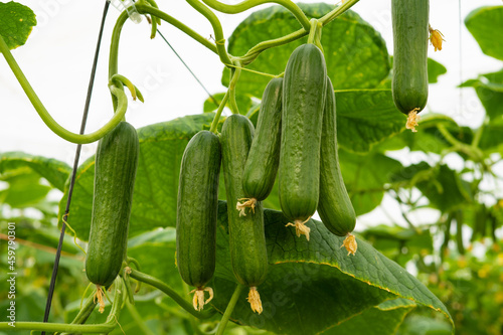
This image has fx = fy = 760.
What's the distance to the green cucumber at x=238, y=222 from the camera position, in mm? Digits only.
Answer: 548
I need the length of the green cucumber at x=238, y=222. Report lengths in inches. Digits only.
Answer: 5.6
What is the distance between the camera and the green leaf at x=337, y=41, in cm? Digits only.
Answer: 86.1
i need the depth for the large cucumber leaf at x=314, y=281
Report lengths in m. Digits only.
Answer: 0.717
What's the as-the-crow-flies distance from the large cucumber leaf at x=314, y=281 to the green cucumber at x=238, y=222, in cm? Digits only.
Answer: 19.4
